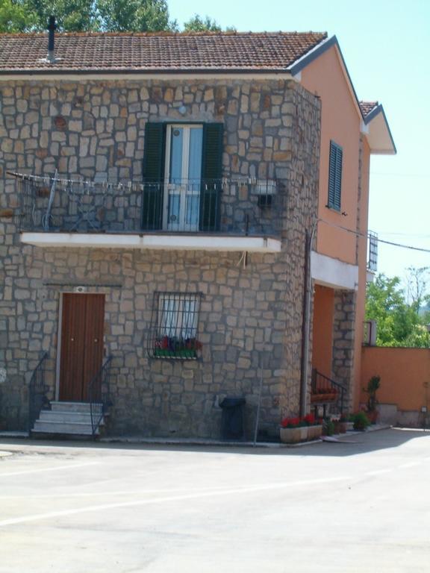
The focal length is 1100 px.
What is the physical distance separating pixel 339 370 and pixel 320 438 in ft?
17.0

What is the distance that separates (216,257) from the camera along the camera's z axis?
21734mm

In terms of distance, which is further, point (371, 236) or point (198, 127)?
point (371, 236)

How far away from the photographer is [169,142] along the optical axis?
72.3 feet

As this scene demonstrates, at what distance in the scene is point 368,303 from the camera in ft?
154

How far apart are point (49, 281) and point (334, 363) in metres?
8.68

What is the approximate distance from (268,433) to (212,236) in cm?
396

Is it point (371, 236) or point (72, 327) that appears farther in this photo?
point (371, 236)

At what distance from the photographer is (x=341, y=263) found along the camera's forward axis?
26.3m

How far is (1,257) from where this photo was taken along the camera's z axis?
2258cm

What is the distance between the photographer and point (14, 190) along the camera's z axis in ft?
73.9

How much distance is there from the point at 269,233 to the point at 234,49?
4.37 meters

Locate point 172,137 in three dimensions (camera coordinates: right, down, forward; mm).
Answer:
(-848, -2995, 22109)

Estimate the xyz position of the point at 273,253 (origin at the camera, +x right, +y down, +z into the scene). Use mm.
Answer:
(1145, -649, 21484)

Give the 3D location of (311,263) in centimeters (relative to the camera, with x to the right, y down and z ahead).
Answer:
(205, -48, 2328)

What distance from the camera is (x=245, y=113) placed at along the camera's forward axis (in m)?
21.7

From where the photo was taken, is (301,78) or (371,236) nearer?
(301,78)

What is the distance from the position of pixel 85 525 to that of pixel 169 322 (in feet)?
38.8

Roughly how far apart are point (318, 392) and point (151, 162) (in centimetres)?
705

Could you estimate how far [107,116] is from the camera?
22.2 metres

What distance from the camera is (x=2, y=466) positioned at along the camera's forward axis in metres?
16.2
